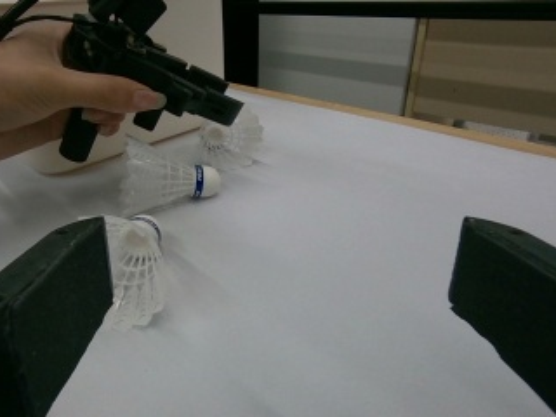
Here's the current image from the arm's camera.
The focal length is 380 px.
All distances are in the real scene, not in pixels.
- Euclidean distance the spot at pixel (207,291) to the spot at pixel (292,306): 49mm.
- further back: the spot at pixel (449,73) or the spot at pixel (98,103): The spot at pixel (449,73).
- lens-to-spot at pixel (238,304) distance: 205mm.
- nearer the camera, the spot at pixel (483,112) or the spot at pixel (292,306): The spot at pixel (292,306).
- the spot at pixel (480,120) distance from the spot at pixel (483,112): 32mm.
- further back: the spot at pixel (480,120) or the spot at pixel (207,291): The spot at pixel (480,120).
